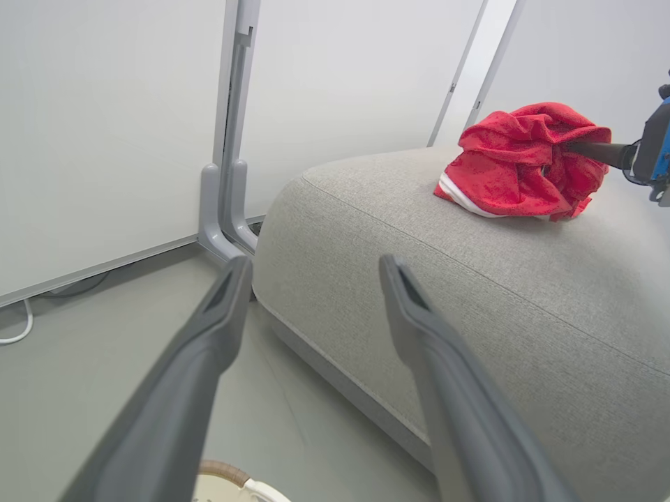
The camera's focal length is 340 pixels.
Determine whether the clothing at x=518, y=161 is positioned at a distance of less than 30 inches from the camera.
yes
checking depth order, the seat at x=508, y=314 or the grey post at x=226, y=174 nearer the camera? Answer in a sentence.
The seat is nearer the lens.
Need the farther of point x=449, y=137 and point x=659, y=249 from the camera. Tell me briefly.
Looks like point x=449, y=137.
How far back from the lens is point x=370, y=76 in inches? Answer in a sentence.
I'd estimate 37.9 inches.
quick check: point x=144, y=122 or point x=589, y=401 closer to cam? Tell me briefly.
Point x=589, y=401, it seems.
